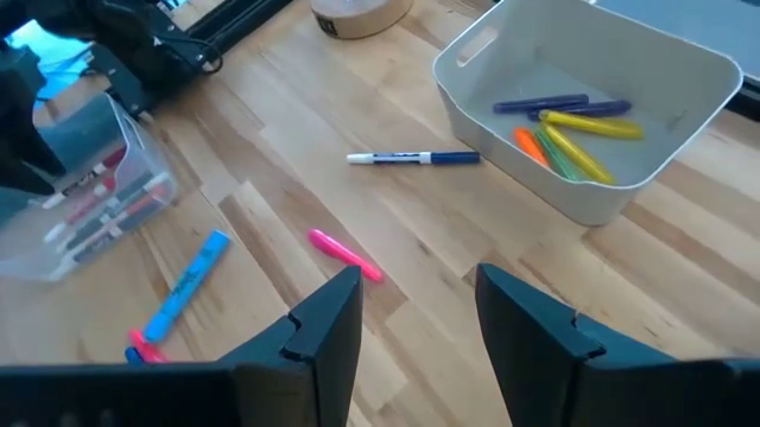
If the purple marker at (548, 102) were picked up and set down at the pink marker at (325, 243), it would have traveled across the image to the left.
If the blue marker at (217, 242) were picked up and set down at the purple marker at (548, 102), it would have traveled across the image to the right.
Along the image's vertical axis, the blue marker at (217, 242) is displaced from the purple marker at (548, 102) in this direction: down.
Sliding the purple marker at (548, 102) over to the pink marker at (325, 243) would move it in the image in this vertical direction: down.
